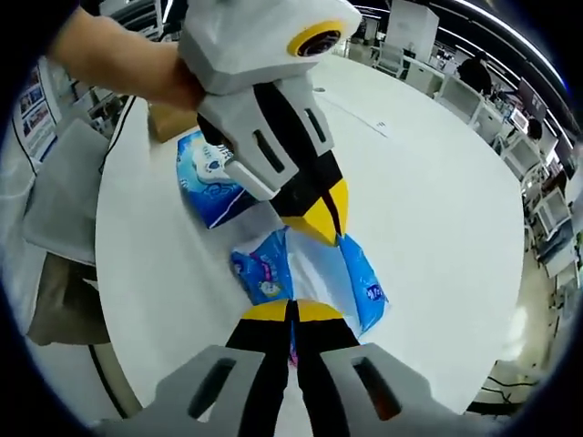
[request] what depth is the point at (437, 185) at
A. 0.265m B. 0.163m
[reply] A.
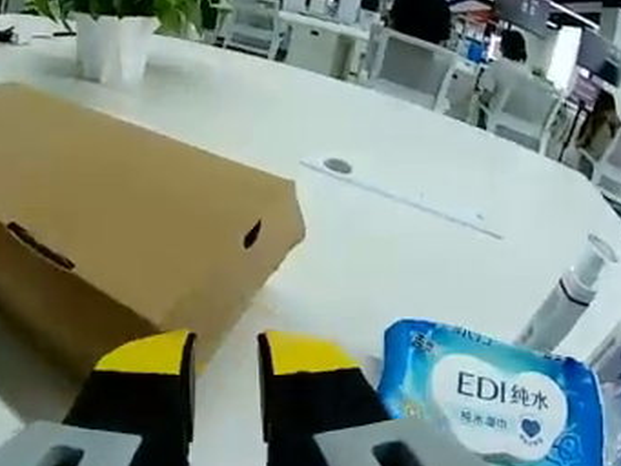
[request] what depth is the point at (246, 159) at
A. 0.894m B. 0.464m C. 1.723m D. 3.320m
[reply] B.
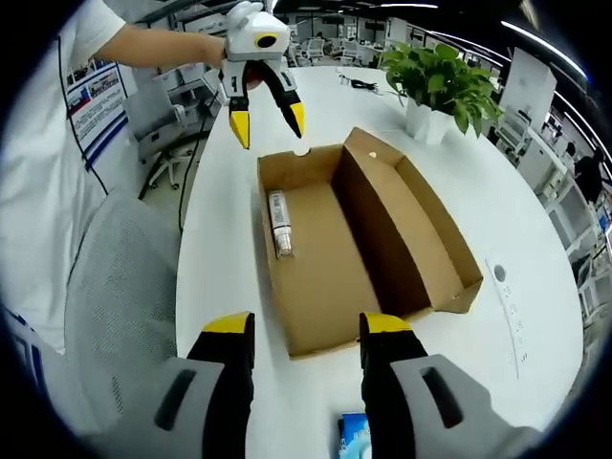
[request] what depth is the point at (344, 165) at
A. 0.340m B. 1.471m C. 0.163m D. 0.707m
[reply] A.
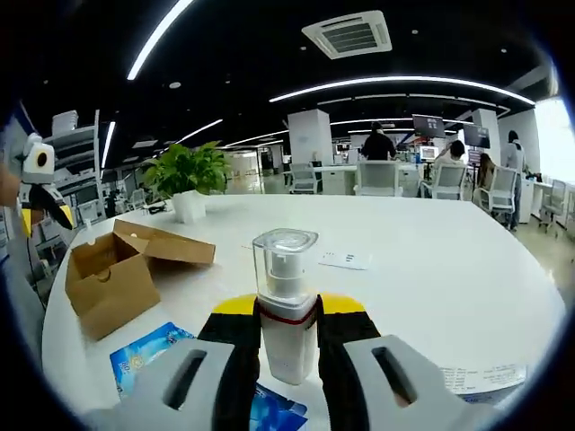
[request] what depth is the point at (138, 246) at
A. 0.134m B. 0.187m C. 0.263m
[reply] C.
